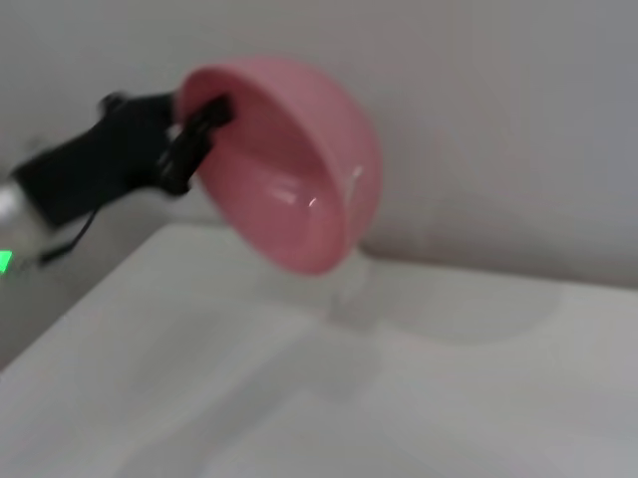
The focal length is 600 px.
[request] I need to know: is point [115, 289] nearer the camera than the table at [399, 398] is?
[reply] No.
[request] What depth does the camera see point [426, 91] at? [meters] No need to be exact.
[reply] 0.49 m.
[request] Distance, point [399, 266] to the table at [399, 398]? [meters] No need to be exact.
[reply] 0.17 m.
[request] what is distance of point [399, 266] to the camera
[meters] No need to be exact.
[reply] 0.61 m.
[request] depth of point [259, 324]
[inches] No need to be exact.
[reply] 24 in.
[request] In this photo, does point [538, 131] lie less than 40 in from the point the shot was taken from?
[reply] Yes.
